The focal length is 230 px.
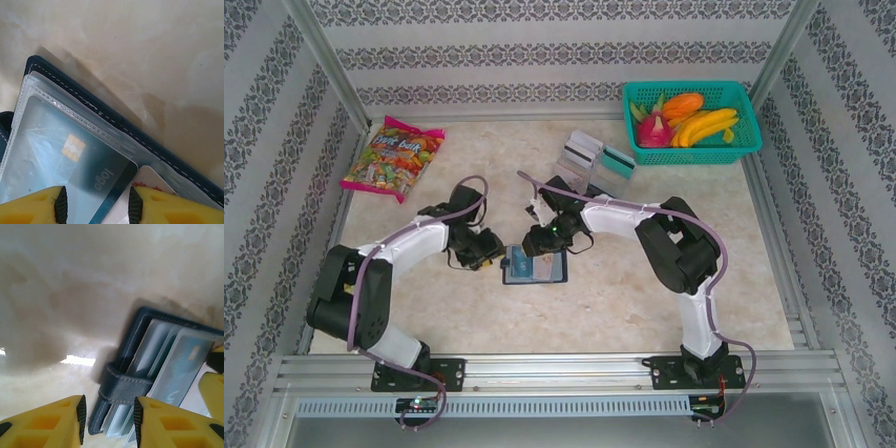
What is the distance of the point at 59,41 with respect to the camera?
0.354 feet

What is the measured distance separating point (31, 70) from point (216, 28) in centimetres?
7.9

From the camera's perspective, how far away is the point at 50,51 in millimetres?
112

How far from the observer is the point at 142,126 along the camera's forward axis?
0.094 metres

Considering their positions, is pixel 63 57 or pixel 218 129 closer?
pixel 218 129

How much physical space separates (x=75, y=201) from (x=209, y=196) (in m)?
0.056

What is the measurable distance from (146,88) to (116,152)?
0.088 feet

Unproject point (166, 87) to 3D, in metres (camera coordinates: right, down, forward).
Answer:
(0.020, -0.009, 0.085)

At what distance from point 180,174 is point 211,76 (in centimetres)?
3.6

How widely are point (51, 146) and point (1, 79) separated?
0.221 ft

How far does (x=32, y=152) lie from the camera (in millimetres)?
104

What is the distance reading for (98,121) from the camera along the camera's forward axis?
9.2cm

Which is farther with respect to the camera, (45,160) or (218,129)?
(45,160)

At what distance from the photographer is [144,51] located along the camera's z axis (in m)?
0.087

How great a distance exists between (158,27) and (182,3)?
1.0 cm

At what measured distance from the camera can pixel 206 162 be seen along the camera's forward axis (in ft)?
0.273

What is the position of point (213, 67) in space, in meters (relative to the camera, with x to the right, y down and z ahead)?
(0.033, -0.015, 0.076)

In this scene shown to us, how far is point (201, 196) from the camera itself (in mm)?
82

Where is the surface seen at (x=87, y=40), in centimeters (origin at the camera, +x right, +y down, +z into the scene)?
(-1.0, -3.1, 9.9)

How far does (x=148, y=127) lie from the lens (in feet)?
0.302

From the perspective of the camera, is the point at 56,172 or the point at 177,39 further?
the point at 56,172
